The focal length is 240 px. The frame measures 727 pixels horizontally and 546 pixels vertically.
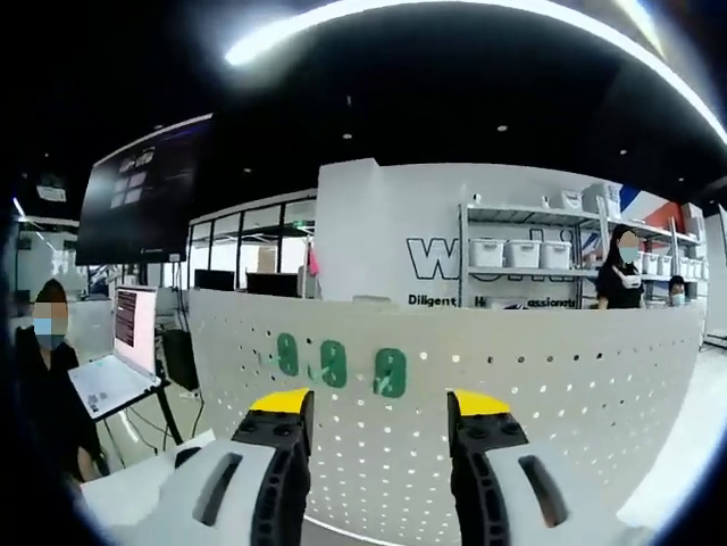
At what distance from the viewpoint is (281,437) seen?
0.064 meters

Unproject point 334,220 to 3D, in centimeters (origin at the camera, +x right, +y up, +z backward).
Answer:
(-52.0, 71.1, -281.3)

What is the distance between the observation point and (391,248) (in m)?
2.694

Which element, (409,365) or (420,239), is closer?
(409,365)

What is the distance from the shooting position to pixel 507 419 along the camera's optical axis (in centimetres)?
6.9

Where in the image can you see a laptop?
(107, 380)

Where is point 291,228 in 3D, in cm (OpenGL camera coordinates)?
(-139.5, 82.3, -365.4)

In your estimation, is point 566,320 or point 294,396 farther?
point 566,320

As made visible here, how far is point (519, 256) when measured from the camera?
185.7 centimetres

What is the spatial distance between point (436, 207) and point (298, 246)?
218.4 cm

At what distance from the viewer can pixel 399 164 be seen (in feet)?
9.297

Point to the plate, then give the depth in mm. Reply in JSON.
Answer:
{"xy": [545, 398], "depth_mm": 142}

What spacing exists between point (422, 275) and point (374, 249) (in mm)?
608

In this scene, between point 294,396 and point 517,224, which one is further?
point 517,224

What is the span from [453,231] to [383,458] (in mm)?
2570

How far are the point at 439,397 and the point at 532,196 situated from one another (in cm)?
288.4

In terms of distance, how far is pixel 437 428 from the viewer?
0.170 meters

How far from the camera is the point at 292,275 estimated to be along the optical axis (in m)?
3.293

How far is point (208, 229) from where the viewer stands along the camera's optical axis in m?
4.237

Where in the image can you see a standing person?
[623,273]
